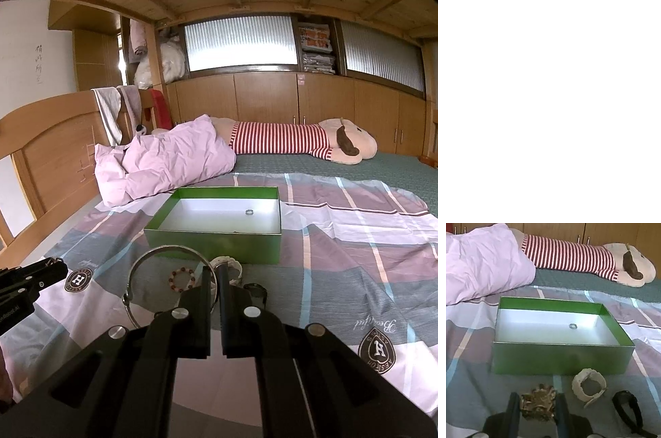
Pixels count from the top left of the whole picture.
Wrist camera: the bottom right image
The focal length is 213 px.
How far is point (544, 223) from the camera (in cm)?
112.8
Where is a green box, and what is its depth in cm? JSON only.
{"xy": [560, 361], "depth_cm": 38.7}
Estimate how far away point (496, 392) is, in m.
0.355
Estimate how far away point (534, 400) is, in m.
0.130
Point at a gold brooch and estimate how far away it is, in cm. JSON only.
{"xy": [538, 407], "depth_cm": 12.7}
